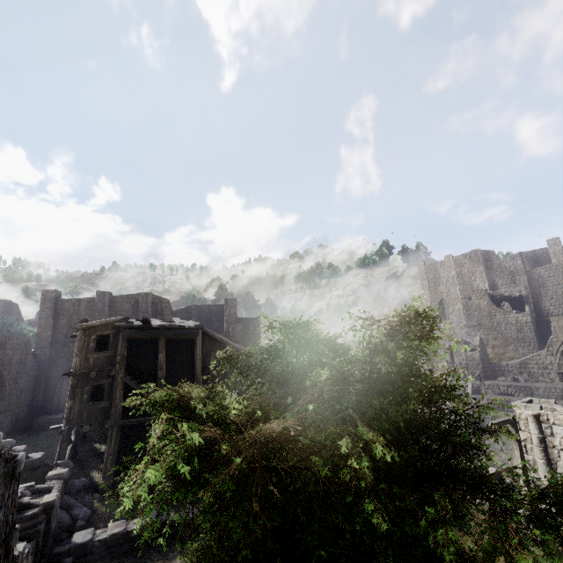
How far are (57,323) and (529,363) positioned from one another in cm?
4813

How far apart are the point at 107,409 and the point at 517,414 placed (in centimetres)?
2149

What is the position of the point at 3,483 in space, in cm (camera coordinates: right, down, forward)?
(-658, 479, 668)

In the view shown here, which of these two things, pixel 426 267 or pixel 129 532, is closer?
pixel 129 532

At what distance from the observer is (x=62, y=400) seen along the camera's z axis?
28.4m

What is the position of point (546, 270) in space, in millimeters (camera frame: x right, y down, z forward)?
(40190, -1666, 42656)

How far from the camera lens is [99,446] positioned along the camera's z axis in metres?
21.0

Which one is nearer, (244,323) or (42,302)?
(42,302)

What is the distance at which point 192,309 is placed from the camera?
41688 millimetres

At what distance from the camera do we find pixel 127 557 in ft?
34.9

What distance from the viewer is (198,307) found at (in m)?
42.3

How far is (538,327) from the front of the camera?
39719mm

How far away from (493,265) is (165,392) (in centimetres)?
5693

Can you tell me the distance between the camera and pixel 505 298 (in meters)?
41.5

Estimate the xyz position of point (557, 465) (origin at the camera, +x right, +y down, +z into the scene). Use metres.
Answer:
(12.03, 8.04, 12.28)

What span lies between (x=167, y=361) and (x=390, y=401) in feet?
62.2

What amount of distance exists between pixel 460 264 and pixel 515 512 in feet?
186

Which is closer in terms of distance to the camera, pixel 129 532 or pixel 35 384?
pixel 129 532

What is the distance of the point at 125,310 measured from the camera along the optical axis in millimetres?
31109

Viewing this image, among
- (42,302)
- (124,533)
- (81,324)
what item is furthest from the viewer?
(42,302)

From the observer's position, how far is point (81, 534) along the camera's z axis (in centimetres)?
1082

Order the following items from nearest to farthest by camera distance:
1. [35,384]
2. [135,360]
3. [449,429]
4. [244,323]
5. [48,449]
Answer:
[449,429], [135,360], [48,449], [35,384], [244,323]

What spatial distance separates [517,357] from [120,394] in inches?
1765
